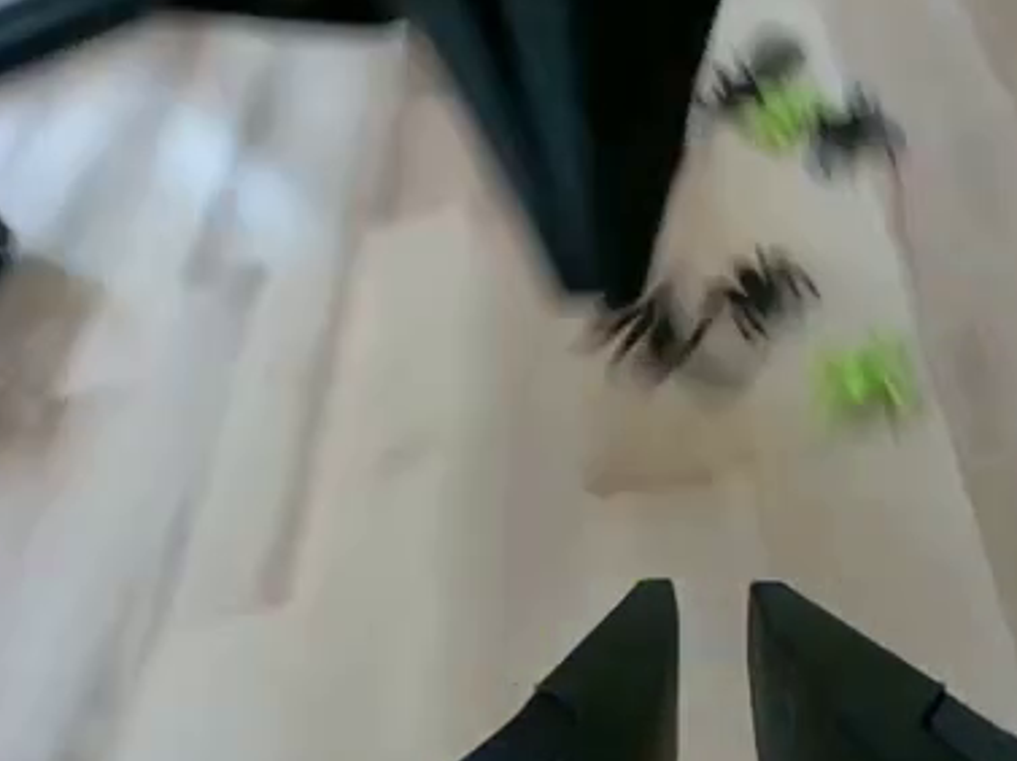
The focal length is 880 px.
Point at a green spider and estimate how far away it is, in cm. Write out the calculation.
Location: (869, 387)
Opposite edges: (818, 399), (913, 370)
Size in the image = √((913 − 818)² + (399 − 370)²) = 99 px
Real size ≈ 2.4 cm
Depth = focal length × real size ÷ size in the image = 880 × 2.4 ÷ 99 = 21.3 cm
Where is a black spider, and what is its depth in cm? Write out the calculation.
Location: (856, 130)
Opposite edges: (817, 168), (887, 116)
Size in the image = √((887 − 817)² + (168 − 116)²) = 87 px
Real size ≈ 2.7 cm
Depth = focal length × real size ÷ size in the image = 880 × 2.7 ÷ 87 = 27.3 cm
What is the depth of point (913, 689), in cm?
7.5
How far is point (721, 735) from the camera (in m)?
0.178
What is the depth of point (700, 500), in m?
0.212
